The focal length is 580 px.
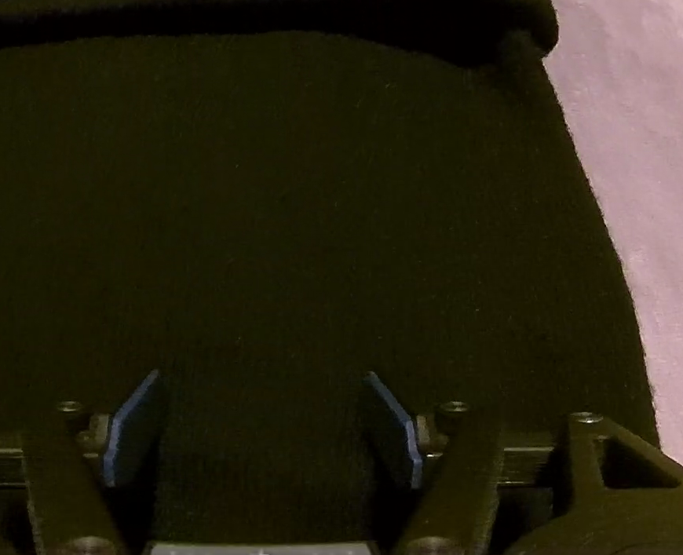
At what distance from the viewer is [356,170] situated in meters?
0.194

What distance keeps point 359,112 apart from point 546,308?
0.315 feet

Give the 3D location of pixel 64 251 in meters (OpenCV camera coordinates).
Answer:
(-0.089, -0.008, 0.174)

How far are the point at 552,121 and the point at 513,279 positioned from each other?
0.239ft

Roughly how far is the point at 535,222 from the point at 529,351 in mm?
46

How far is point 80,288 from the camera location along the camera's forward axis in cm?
16.8

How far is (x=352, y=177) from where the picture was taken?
193 mm

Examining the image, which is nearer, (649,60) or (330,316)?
(330,316)

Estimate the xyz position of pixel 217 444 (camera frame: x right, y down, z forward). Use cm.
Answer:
(-3.1, 4.4, 14.6)

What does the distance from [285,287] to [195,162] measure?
0.191ft

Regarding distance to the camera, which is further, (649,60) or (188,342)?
(649,60)

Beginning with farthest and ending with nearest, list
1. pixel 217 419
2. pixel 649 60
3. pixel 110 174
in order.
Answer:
pixel 649 60, pixel 110 174, pixel 217 419

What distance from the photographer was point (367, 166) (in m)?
0.195

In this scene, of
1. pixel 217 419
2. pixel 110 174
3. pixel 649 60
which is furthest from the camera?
pixel 649 60

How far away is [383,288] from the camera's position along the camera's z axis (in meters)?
0.174

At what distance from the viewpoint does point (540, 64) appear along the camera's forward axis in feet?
0.721

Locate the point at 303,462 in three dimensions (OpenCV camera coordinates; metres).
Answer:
(-0.009, 0.047, 0.144)

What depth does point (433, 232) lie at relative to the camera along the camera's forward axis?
184 millimetres

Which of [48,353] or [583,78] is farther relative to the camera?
[583,78]

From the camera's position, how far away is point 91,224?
180mm

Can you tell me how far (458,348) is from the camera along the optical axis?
0.540 feet

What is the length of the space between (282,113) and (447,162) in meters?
0.062

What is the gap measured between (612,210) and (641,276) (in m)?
0.029
